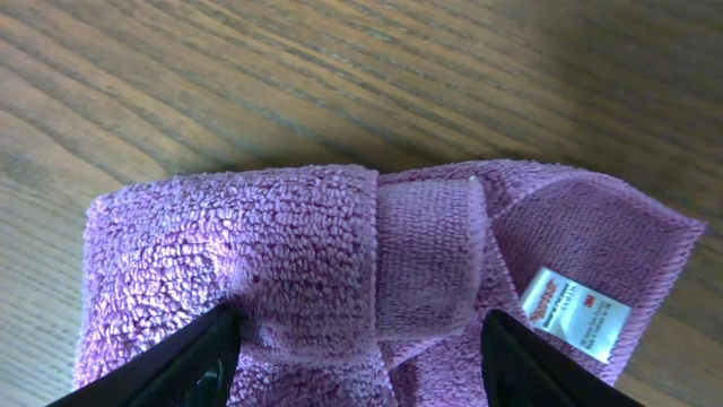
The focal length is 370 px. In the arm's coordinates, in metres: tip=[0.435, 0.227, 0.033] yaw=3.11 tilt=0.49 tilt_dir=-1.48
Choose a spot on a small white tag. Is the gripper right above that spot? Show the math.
Small white tag: at (571, 311)
Going straight down, the gripper lands at: (357, 334)
Offset right in the picture ≈ 0.068 m
Offset up in the picture ≈ 0.000 m
Picture right, in the arm's axes = (cos(yaw), sin(yaw)) = (cos(3.11), sin(3.11)) = (-1.000, 0.032)
Picture up, in the arm's axes = (-sin(yaw), cos(yaw)) = (-0.032, -1.000)
Move = offset right × picture right + offset up × picture up = 0.068 × (-1.000, 0.032) + 0.000 × (-0.032, -1.000) = (-0.068, 0.002) m
New position = tip + move = (0.435, 0.227) + (-0.068, 0.002) = (0.367, 0.229) m
Length of the move = √((-0.068)² + 0.002²) = 0.068 m
Lined up (within 0.02 m)? 0.068 ≥ 0.02, so no
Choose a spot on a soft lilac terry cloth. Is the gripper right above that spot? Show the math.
Soft lilac terry cloth: at (367, 261)
Going straight down, the gripper lands at: (357, 334)
Offset right in the picture ≈ 0.002 m
Offset up in the picture ≈ 0.019 m
Picture right, in the arm's axes = (cos(yaw), sin(yaw)) = (cos(3.11), sin(3.11)) = (-1.000, 0.032)
Picture up, in the arm's axes = (-sin(yaw), cos(yaw)) = (-0.032, -1.000)
Move = offset right × picture right + offset up × picture up = 0.002 × (-1.000, 0.032) + 0.019 × (-0.032, -1.000) = (-0.003, -0.019) m
New position = tip + move = (0.435, 0.227) + (-0.003, -0.019) = (0.432, 0.208) m
Length of the move = √((-0.003)² + (-0.019)²) = 0.019 m
Lined up (within 0.02 m)? 0.019 < 0.02, so yes
